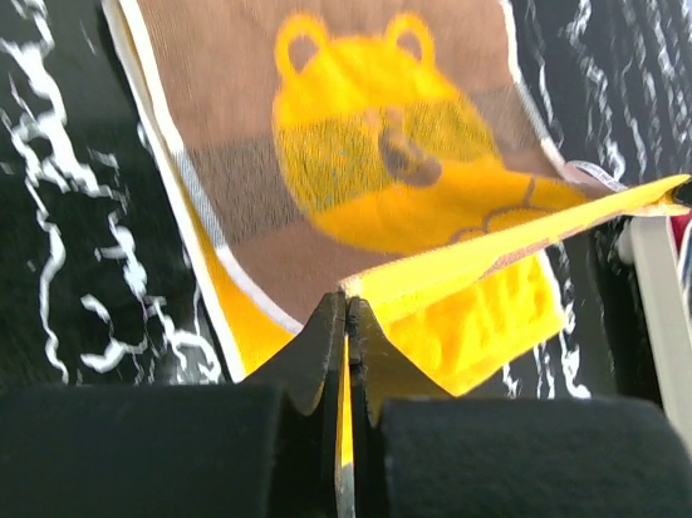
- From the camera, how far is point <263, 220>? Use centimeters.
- Looks like 24.3 centimeters.
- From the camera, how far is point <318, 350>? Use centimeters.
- Looks like 9.9 centimeters.
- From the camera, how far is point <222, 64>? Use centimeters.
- Looks like 24.2 centimeters.
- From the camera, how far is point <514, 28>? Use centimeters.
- Looks like 37.9 centimeters.
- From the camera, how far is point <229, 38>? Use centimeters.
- Looks like 24.5 centimeters.
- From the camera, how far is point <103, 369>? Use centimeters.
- Looks like 20.0 centimeters.
